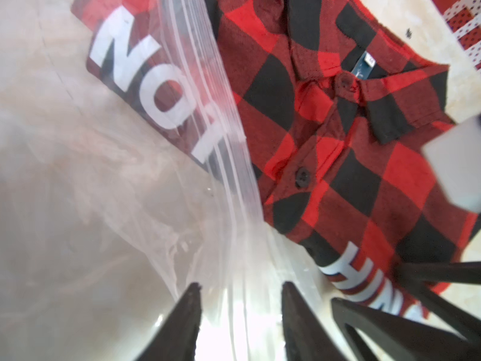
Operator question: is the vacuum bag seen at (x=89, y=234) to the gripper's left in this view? yes
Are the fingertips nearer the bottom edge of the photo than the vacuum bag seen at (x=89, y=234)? yes
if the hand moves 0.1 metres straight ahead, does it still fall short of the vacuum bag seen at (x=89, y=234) no
